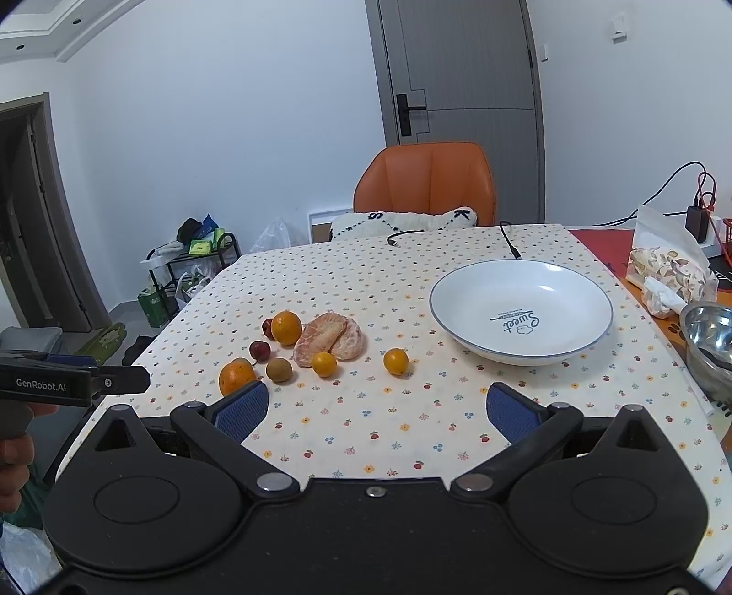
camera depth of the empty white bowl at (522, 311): 15 inches
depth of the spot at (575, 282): 15 inches
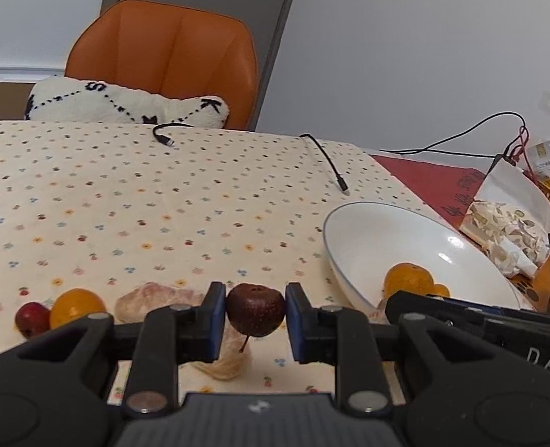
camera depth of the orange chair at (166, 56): 34 inches
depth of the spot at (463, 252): 15 inches
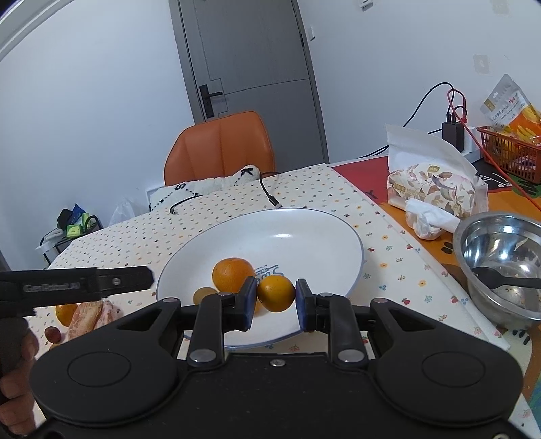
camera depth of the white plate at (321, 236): 11 inches
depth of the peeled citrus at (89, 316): 9 inches
